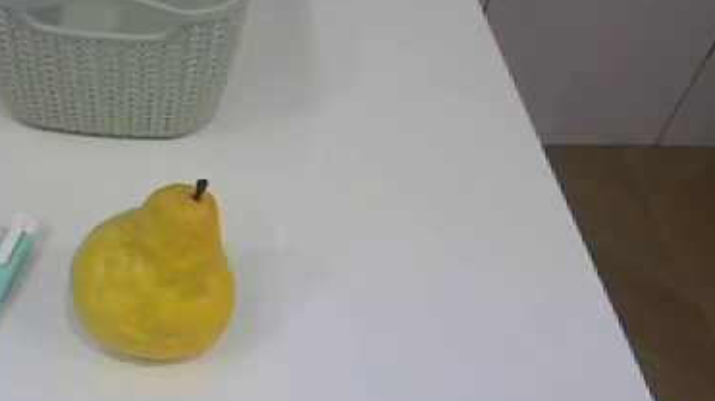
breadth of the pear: 68 mm
